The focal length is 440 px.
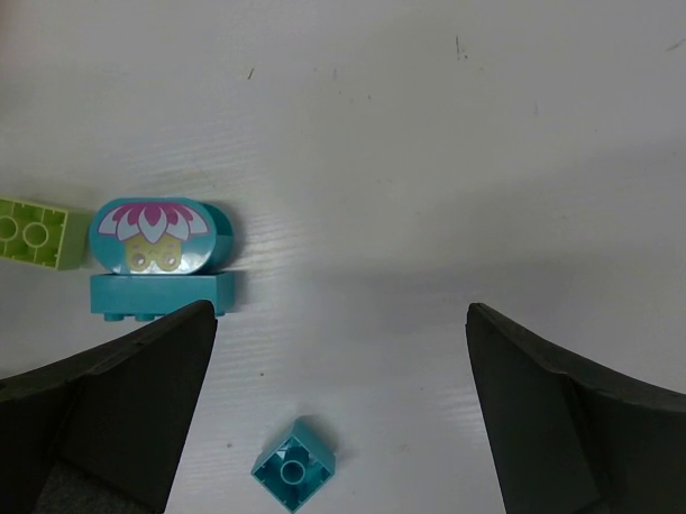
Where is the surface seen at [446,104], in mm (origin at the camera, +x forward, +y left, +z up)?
(243, -57, 85)

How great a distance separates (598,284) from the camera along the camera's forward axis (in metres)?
0.244

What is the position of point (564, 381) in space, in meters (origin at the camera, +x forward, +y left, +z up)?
(0.081, -0.041, -0.023)

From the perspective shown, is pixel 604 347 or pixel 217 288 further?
pixel 604 347

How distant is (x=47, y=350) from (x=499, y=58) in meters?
0.302

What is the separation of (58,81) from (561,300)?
0.307m

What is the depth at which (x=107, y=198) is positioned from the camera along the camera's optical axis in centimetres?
24.8

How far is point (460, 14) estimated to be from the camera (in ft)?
0.791

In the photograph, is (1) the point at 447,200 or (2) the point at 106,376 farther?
(1) the point at 447,200

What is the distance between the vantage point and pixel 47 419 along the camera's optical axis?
2.85 inches

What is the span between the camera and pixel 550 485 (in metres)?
0.084

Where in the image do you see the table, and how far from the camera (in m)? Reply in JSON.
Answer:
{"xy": [340, 328], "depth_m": 0.248}

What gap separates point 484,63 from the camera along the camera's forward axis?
0.793 ft

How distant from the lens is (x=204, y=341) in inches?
5.63

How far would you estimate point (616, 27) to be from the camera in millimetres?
240

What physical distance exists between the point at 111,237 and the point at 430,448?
0.671 feet

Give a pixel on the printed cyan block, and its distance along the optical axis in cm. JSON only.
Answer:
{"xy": [156, 254], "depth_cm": 21.8}

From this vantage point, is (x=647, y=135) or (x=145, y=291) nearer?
(x=145, y=291)

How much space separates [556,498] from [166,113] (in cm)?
24.9

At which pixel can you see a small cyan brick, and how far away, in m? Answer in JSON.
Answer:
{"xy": [292, 467], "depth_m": 0.237}
